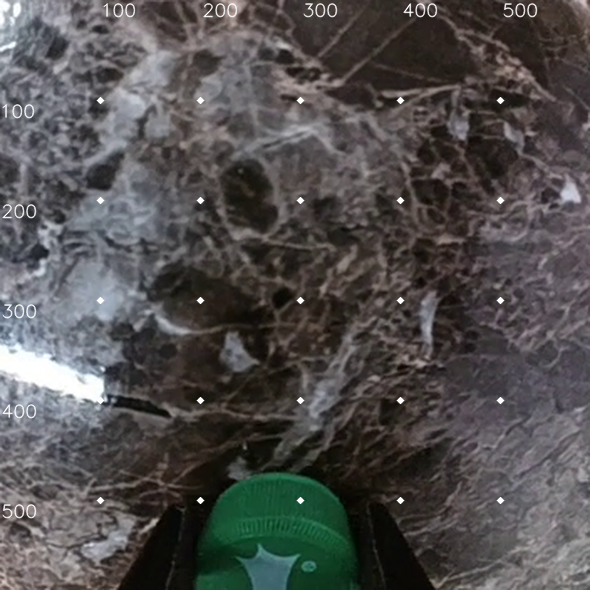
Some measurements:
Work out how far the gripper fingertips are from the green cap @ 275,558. About 1.5 centimeters.
